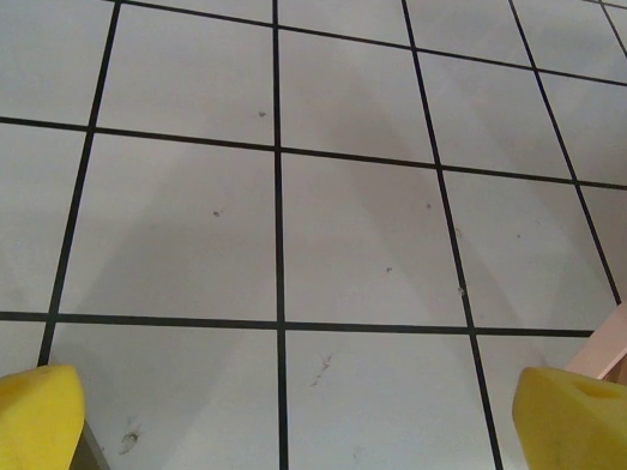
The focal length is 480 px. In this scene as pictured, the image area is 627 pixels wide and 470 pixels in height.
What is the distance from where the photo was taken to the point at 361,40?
32.3 centimetres

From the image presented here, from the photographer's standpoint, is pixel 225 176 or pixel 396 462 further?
pixel 225 176

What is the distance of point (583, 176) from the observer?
321 millimetres

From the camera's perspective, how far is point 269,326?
0.22 metres

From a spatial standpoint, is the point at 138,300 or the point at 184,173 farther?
the point at 184,173

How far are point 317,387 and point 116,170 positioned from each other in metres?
0.14

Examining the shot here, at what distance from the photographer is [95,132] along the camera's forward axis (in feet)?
0.79

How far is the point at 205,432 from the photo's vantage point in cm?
19.5

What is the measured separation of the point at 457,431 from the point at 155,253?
0.16 metres

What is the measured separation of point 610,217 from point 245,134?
0.780ft

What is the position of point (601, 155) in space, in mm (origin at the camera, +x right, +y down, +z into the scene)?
(200, -56, 335)

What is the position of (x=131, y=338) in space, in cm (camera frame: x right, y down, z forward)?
(-7.9, 4.5, 20.2)

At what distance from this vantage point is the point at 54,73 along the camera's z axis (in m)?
0.25

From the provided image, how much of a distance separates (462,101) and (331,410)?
22.1 cm

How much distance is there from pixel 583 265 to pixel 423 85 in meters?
0.15

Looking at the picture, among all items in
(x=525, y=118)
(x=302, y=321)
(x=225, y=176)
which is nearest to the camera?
(x=302, y=321)

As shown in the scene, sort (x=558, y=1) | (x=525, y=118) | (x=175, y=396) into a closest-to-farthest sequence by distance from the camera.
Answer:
(x=175, y=396), (x=525, y=118), (x=558, y=1)

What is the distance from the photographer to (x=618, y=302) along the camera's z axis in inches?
11.06

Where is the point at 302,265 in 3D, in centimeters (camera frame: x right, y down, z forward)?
(-0.6, 1.5, 23.9)

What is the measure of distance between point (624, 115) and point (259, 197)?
11.56 inches

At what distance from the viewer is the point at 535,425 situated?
9.0 centimetres

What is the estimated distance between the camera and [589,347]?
209 millimetres

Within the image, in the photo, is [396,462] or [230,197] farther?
[230,197]
